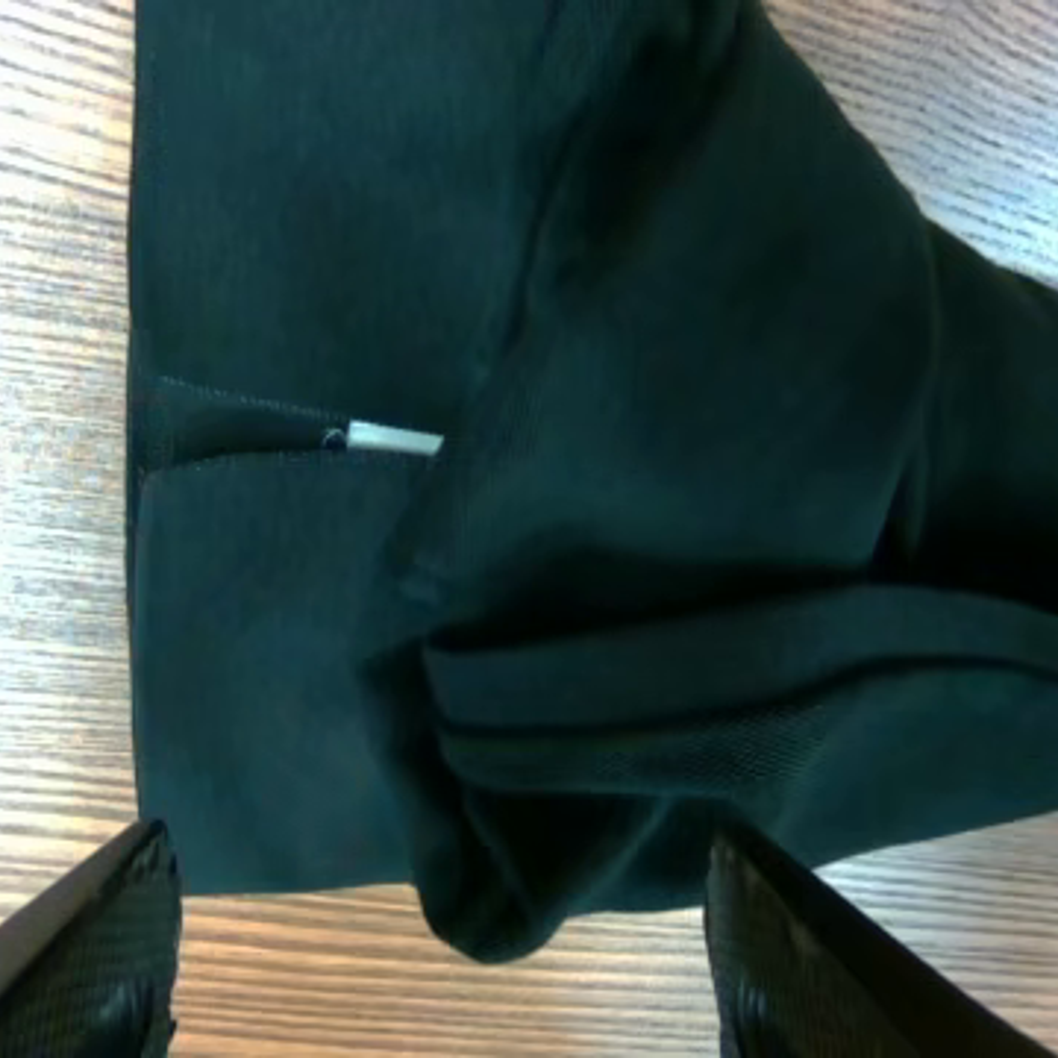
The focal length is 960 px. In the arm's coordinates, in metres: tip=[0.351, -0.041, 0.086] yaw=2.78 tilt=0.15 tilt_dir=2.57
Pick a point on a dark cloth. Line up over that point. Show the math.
Dark cloth: at (871, 559)
Spot straight below the gripper: (380, 501)
Offset right in the picture ≈ 0.096 m
Offset up in the picture ≈ -0.017 m
Picture right, in the arm's axes = (cos(yaw), sin(yaw)) = (cos(2.78), sin(2.78)) = (-0.935, 0.354)
Picture up, in the arm's axes = (-sin(yaw), cos(yaw)) = (-0.354, -0.935)
Move = offset right · picture right + offset up · picture up = 0.096 · (-0.935, 0.354) + (-0.017) · (-0.354, -0.935) = (-0.084, 0.050) m
Goal = tip + move = (0.351, -0.041) + (-0.084, 0.050) = (0.267, 0.009) m
Distance to move = √((-0.084)² + 0.050²) = 0.098 m
Lined up to begin with (within 0.02 m)? 0.098 ≥ 0.02, so no
